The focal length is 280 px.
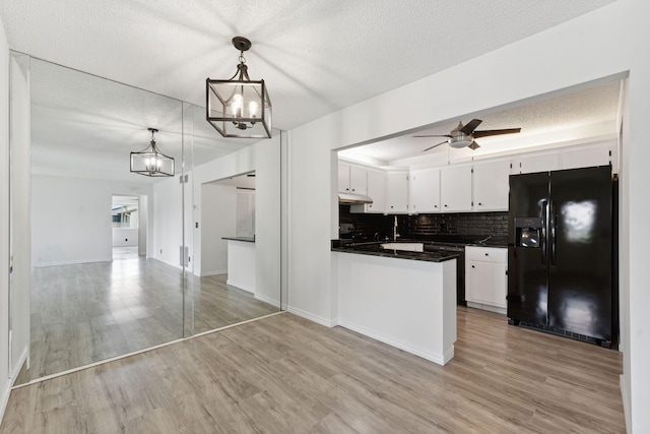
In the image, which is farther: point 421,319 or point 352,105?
point 352,105

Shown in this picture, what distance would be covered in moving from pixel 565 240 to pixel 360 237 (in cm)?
293

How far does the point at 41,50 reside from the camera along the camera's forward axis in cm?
210

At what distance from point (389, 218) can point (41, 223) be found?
504cm

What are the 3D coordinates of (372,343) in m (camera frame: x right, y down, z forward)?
(0.50, 1.33, 2.90)

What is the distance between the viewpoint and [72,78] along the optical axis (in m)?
2.41

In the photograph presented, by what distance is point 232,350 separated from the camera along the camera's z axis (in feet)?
8.99

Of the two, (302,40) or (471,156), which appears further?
(471,156)

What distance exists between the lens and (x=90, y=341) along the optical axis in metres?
2.57

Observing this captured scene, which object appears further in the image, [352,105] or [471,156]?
[471,156]

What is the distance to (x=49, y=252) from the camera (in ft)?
7.59

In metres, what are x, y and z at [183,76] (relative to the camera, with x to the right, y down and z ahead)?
(-1.29, -1.27, 2.50)

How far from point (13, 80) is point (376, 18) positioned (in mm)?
2707

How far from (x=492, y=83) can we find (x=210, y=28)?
6.84 feet

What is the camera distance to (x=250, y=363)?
8.14ft

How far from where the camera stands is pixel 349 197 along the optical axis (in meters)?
4.13

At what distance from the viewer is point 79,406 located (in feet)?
6.24

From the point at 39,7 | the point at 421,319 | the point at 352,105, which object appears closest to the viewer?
the point at 39,7

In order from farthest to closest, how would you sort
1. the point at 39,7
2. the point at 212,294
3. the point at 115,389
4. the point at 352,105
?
the point at 212,294 > the point at 352,105 > the point at 115,389 > the point at 39,7

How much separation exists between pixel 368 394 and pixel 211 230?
3899 mm

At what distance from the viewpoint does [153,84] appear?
265cm

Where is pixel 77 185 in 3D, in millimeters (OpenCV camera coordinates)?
(-2244, -286, 2498)

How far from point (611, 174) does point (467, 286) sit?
214 cm
